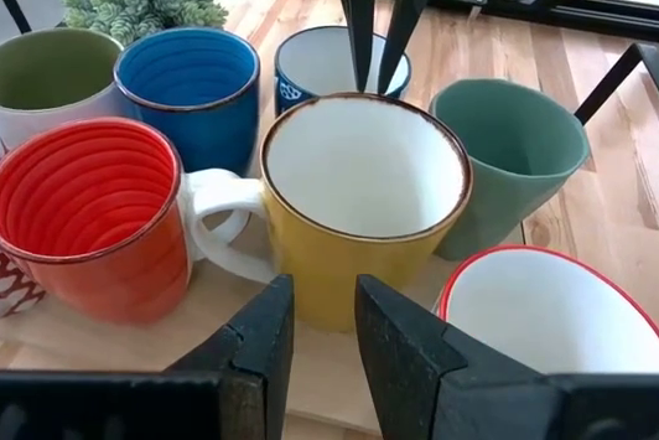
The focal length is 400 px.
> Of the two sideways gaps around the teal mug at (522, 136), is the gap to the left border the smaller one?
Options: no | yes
no
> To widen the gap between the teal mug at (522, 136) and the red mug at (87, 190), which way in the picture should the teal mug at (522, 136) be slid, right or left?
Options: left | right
right
